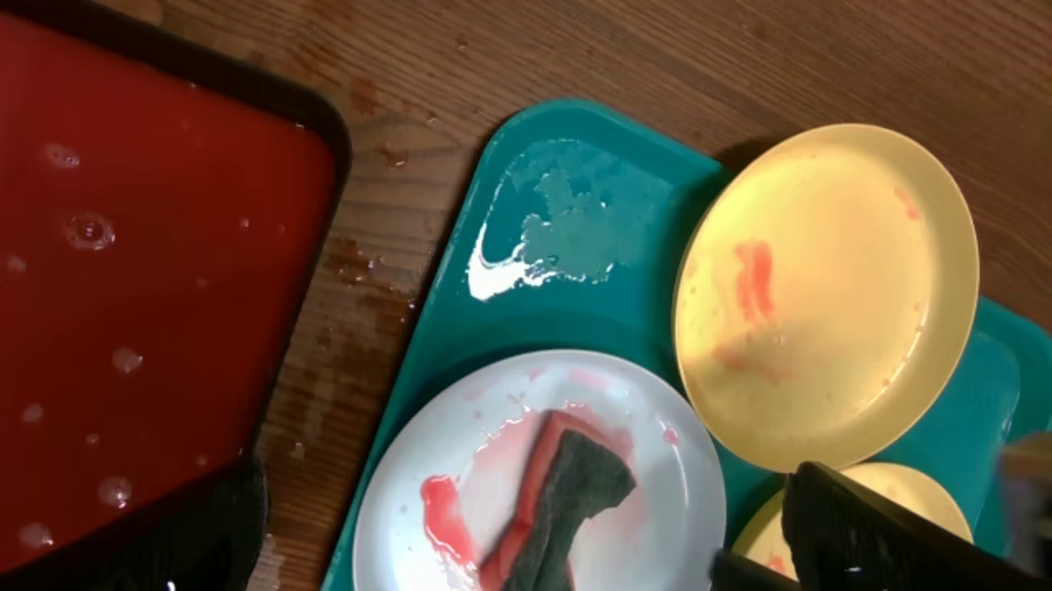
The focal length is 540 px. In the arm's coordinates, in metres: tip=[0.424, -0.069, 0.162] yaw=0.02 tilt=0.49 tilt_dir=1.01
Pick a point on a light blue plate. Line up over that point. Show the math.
Light blue plate: at (477, 444)
Spot straight below the gripper: (428, 349)
Gap right in the image ~ 0.023 m
Gap up in the image ~ -0.047 m
Image right, in the arm's axes = (cos(yaw), sin(yaw)) = (cos(0.02), sin(0.02)) = (1.000, 0.020)
Image up, in the arm's axes = (-sin(yaw), cos(yaw)) = (-0.020, 1.000)
Move = gap right * image right + gap up * image up = 0.023 * (1.000, 0.020) + (-0.047) * (-0.020, 1.000) = (0.024, -0.047) m
New position = tip + move = (0.424, -0.069) + (0.024, -0.047) = (0.448, -0.116) m
Distance to move = sqrt(0.024**2 + (-0.047)**2) = 0.053 m
Lined up before the move (within 0.02 m)? 0.053 >= 0.02, so no
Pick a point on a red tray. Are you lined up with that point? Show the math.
Red tray: at (133, 247)
Spot straight below the gripper: (428, 349)
Gap right in the image ~ -0.120 m
Gap up in the image ~ 0.046 m
Image right, in the arm's axes = (cos(yaw), sin(yaw)) = (cos(0.02), sin(0.02)) = (1.000, 0.020)
Image up, in the arm's axes = (-sin(yaw), cos(yaw)) = (-0.020, 1.000)
Move = gap right * image right + gap up * image up = -0.120 * (1.000, 0.020) + 0.046 * (-0.020, 1.000) = (-0.121, 0.044) m
New position = tip + move = (0.424, -0.069) + (-0.121, 0.044) = (0.303, -0.025) m
Distance to move = sqrt((-0.121)**2 + 0.044**2) = 0.129 m
Lined up (within 0.02 m)? 0.129 >= 0.02, so no
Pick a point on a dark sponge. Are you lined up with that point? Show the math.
Dark sponge: at (566, 503)
Spot straight below the gripper: (428, 349)
Gap right in the image ~ 0.060 m
Gap up in the image ~ -0.070 m
Image right, in the arm's axes = (cos(yaw), sin(yaw)) = (cos(0.02), sin(0.02)) = (1.000, 0.020)
Image up, in the arm's axes = (-sin(yaw), cos(yaw)) = (-0.020, 1.000)
Move = gap right * image right + gap up * image up = 0.060 * (1.000, 0.020) + (-0.070) * (-0.020, 1.000) = (0.061, -0.069) m
New position = tip + move = (0.424, -0.069) + (0.061, -0.069) = (0.485, -0.138) m
Distance to move = sqrt(0.061**2 + (-0.069)**2) = 0.092 m
Lined up (within 0.02 m)? 0.092 >= 0.02, so no
